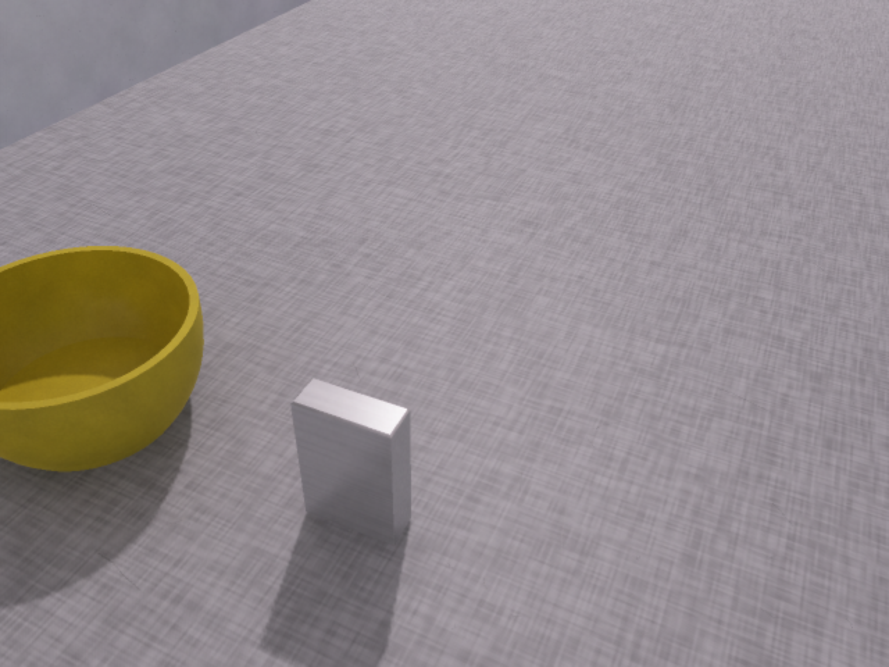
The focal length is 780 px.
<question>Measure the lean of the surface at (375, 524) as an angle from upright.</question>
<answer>About 0 degrees.</answer>
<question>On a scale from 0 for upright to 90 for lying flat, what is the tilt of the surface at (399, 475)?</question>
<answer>About 0 degrees.</answer>
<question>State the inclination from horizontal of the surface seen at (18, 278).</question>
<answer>About 88 degrees.</answer>
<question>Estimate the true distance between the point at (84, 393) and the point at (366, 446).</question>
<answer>About 10.2 cm.</answer>
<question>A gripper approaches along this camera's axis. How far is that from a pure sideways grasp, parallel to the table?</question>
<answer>About 39 degrees.</answer>
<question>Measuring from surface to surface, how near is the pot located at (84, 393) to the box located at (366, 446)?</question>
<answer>About 6.0 cm.</answer>
